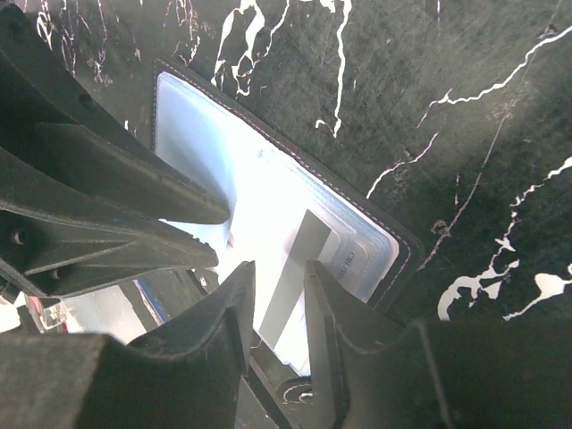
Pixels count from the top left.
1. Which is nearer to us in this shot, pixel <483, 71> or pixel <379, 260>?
I'd say pixel <483, 71>.
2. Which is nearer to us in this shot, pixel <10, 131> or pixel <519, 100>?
I'd say pixel <519, 100>.
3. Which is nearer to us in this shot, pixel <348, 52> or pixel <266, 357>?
I'd say pixel <348, 52>.
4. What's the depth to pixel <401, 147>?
Estimated at 12.2 centimeters.
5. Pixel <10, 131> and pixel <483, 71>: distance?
Around 17.1 centimeters, point to point.
